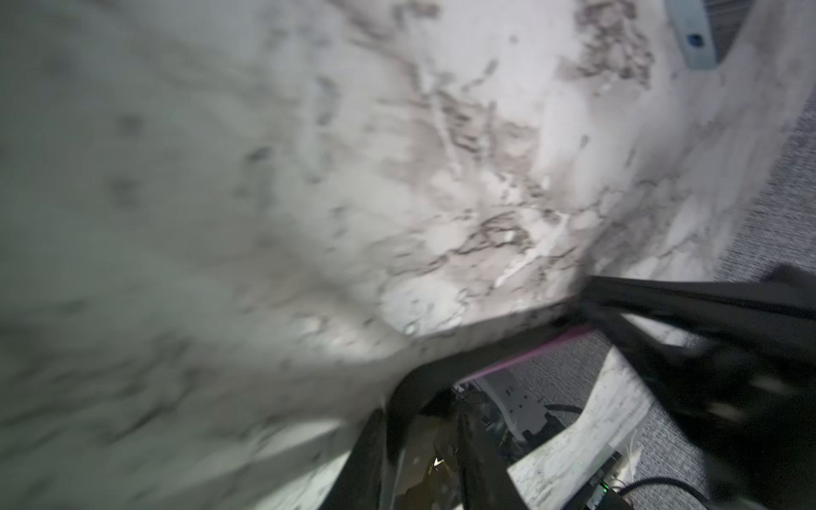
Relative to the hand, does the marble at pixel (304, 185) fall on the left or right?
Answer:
With the gripper as reference, the marble at pixel (304, 185) sits to the left.
